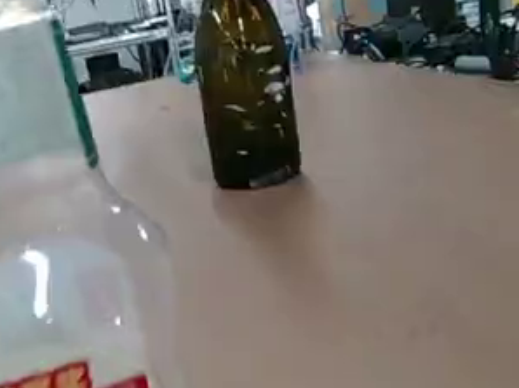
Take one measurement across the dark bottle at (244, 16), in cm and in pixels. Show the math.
Physical size ≈ 6.5 cm
Endpoints: (199, 23), (272, 13)
Size in the image = √((272 − 199)² + (23 − 13)²) = 74 px
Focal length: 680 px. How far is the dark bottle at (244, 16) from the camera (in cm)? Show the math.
Distance from the camera = focal length × physical size / size in the image = 680 × 6.5 / 74 = 59.7 cm
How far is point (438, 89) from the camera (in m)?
0.952
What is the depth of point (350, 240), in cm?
46.3
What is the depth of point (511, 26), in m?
1.019
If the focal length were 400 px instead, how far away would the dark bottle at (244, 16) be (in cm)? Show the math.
Distance from the camera = focal length × physical size / size in the image = 400 × 6.5 / 74 = 35.1 cm
